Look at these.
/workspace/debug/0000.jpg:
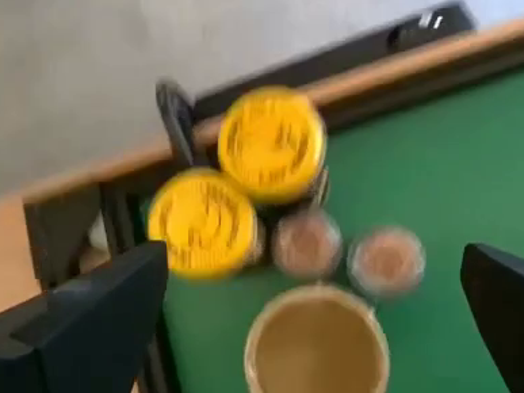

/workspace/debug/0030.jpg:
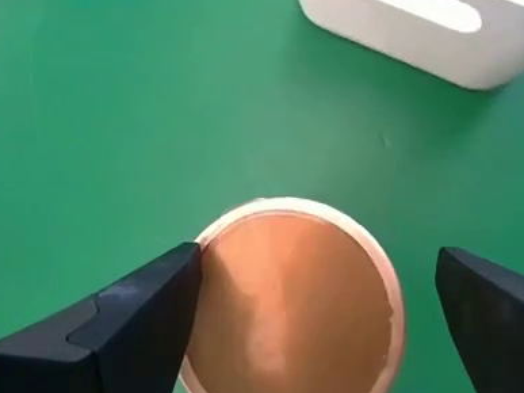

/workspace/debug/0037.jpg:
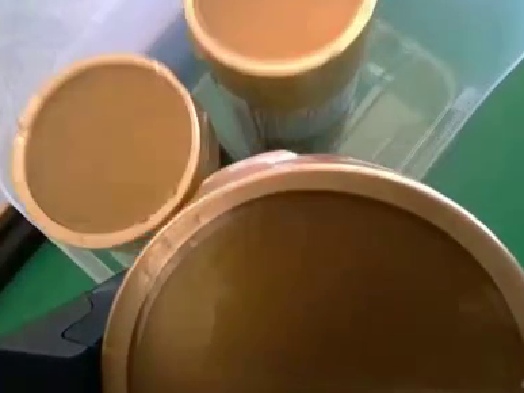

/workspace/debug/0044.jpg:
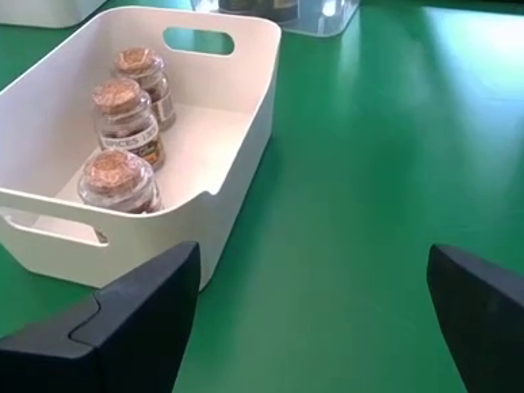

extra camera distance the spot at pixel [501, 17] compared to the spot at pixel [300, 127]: 13.2 cm.
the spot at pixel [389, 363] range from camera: 21.5 cm.
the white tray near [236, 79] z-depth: 33.6 cm.
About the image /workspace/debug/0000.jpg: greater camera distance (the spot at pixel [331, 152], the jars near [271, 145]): The spot at pixel [331, 152].
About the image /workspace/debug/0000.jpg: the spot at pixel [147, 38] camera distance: 128.3 cm.
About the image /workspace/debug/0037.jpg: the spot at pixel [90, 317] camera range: 6.9 cm.
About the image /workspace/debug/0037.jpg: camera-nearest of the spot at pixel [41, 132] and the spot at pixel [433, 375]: The spot at pixel [433, 375].
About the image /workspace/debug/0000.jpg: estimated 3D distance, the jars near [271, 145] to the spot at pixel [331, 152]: 11.0 cm.
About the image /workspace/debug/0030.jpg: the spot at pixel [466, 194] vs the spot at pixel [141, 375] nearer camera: The spot at pixel [141, 375].
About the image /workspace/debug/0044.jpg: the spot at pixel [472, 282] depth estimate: 8.5 cm.
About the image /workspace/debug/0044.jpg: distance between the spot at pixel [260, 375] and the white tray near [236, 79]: 21.6 cm.
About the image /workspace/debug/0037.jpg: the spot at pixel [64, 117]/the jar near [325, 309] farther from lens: The spot at pixel [64, 117].
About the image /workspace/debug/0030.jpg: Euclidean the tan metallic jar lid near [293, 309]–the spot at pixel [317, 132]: 12.3 cm.
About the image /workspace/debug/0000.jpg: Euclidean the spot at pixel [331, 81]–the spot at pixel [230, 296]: 15.9 cm.
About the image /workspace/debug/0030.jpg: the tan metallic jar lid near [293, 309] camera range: 10.9 cm.
